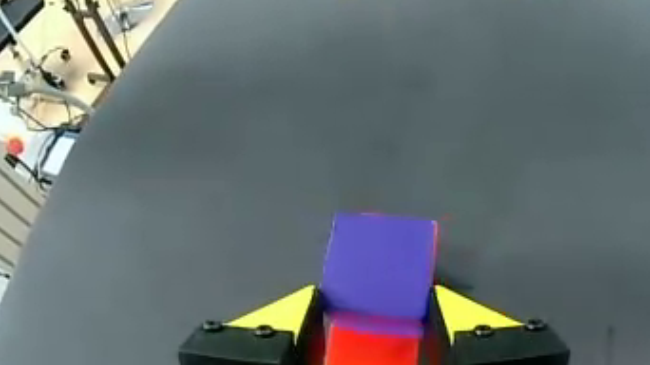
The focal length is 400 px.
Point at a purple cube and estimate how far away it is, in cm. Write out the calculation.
Position in the image: (379, 272)
Opposite edges: (325, 259), (433, 271)
Apparent size = √((433 - 325)² + (271 - 259)²) = 109 px
Actual size ≈ 3.0 cm
Depth = focal length · actual size / apparent size = 400 · 3.0 / 109 = 11.0 cm
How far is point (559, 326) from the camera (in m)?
0.228
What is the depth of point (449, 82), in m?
0.357
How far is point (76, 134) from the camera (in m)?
0.843
